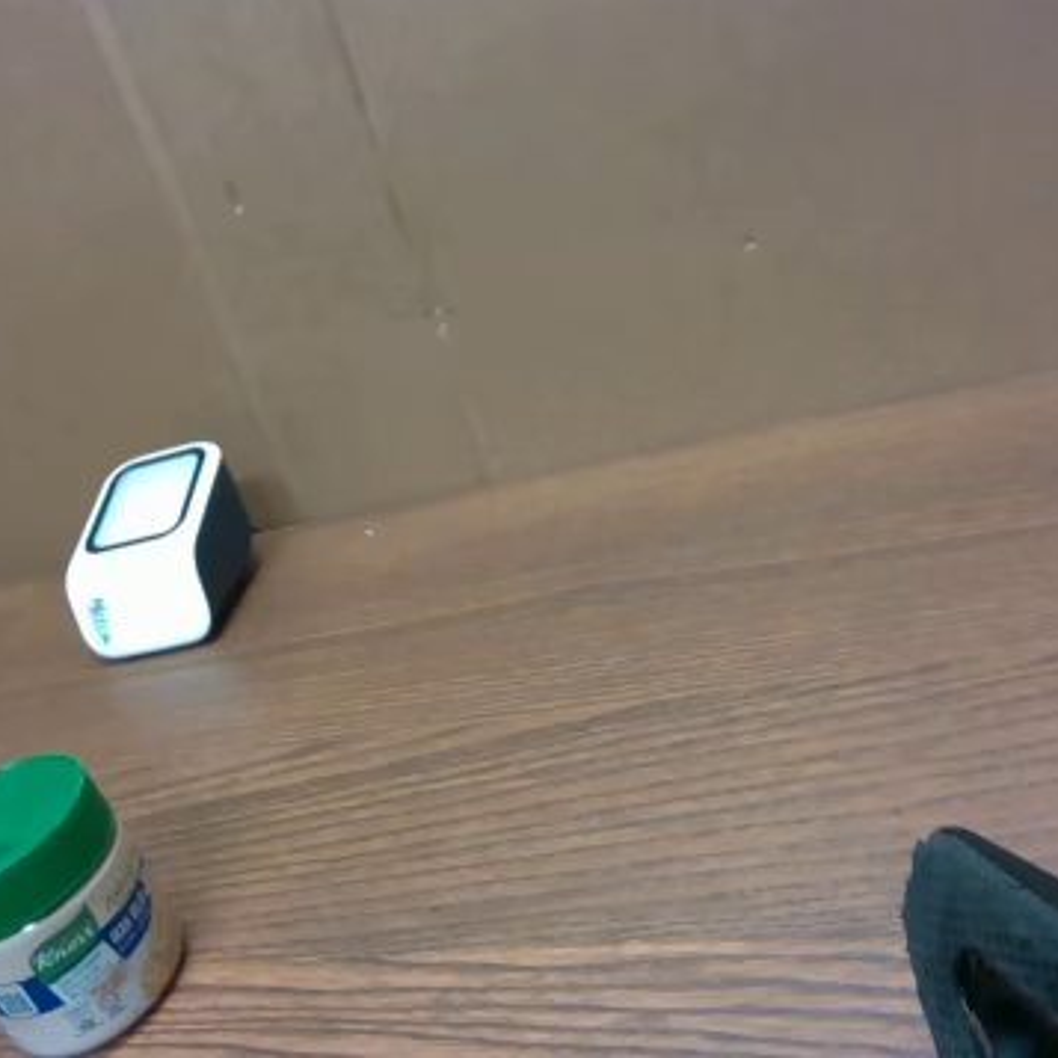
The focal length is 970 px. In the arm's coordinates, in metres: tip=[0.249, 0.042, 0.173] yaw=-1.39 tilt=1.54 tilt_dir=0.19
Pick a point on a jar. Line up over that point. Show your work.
Jar: pixel (66, 940)
Going straight down, the gripper lands: below the image
Gap right in the image ~ -0.174 m
Gap up in the image ~ 0.145 m
Image right, in the arm's axes = (cos(yaw), sin(yaw)) = (cos(-1.39), sin(-1.39)) = (0.180, -0.984)
Image up, in the arm's axes = (-sin(yaw), cos(yaw)) = (0.984, 0.180)
Move = gap right * image right + gap up * image up = -0.174 * (0.180, -0.984) + 0.145 * (0.984, 0.180) = (0.111, 0.197) m
Goal = tip + move = (0.249, 0.042) + (0.111, 0.197) = (0.360, 0.239) m
Distance to move = sqrt(0.111**2 + 0.197**2) = 0.226 m
Lined up before moving (within 0.02 m)? 0.226 >= 0.02, so no
